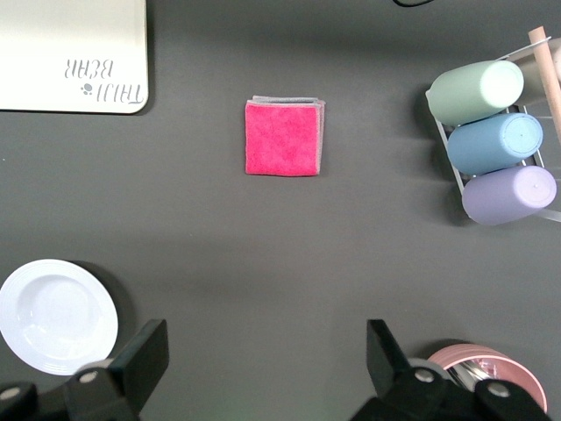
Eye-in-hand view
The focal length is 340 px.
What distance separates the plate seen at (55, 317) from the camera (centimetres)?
about 63.3 centimetres
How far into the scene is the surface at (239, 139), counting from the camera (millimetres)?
about 562 millimetres
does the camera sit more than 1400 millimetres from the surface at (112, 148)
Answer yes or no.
no
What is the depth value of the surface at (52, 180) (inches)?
about 23.4 inches
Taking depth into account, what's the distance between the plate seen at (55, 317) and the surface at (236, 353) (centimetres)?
about 34.8 centimetres
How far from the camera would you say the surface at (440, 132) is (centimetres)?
about 53.4 centimetres
